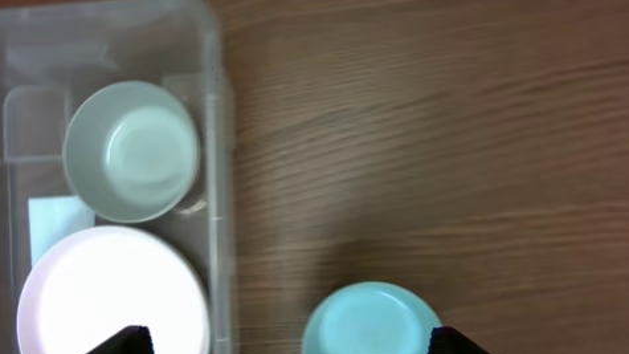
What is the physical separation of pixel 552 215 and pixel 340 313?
0.689 feet

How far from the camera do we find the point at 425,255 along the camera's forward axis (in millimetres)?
402

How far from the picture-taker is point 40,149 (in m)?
0.421

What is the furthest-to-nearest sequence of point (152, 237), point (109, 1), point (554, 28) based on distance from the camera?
point (554, 28), point (152, 237), point (109, 1)

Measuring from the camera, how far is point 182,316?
0.385 metres

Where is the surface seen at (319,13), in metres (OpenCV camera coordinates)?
(0.004, -0.155, 0.417)

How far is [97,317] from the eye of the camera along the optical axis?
0.388 metres

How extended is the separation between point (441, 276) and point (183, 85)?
0.306 meters

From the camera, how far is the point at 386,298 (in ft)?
1.304

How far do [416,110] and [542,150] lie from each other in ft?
0.384

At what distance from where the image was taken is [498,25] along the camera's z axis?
1.345 ft

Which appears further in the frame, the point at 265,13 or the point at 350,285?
the point at 265,13

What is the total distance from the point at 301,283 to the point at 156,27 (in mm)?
257

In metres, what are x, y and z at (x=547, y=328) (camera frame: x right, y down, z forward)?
(0.208, 0.136, 0.394)

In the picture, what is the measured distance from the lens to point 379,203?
1.331ft

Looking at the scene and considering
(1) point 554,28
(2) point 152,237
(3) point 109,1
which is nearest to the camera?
(3) point 109,1

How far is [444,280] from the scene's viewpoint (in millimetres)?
400

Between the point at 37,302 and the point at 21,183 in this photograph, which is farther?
the point at 21,183

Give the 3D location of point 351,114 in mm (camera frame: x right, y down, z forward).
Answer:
(34, -58, 411)

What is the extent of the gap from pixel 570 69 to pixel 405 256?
223 millimetres

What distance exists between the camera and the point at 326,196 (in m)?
0.408

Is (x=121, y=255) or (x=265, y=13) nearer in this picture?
(x=121, y=255)

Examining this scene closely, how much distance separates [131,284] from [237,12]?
0.281 meters
